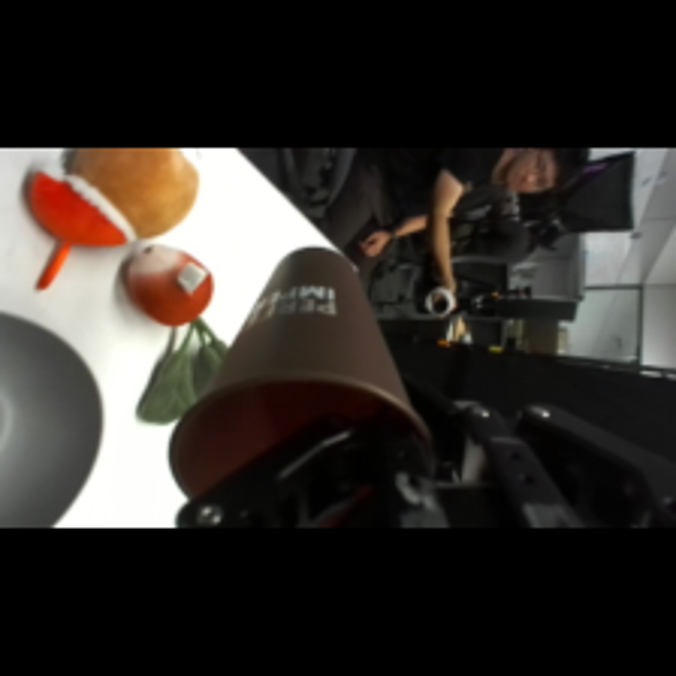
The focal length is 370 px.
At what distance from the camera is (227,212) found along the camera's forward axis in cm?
47.9

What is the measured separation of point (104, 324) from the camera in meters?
0.352

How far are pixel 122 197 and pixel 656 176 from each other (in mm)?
3638

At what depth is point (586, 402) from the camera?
0.971 m

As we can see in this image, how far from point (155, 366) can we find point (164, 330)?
0.136 ft

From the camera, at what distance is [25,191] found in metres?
0.294

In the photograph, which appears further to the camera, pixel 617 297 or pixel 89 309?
pixel 617 297

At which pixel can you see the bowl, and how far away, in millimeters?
(37, 424), 291 millimeters

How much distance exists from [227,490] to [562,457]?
0.099 m

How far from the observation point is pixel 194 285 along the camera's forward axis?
13.37 inches

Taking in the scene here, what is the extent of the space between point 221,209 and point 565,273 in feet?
10.020

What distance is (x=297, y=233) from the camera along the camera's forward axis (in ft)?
2.013

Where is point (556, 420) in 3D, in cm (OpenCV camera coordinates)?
(6.9, 2.5, 11.6)

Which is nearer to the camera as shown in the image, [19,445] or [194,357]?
[19,445]

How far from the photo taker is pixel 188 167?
0.333 meters

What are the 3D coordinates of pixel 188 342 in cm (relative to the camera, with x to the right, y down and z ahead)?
(-17.2, 0.0, 41.6)

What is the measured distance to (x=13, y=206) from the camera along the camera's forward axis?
288 millimetres

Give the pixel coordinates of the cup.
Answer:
[312,351]

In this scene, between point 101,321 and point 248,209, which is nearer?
point 101,321
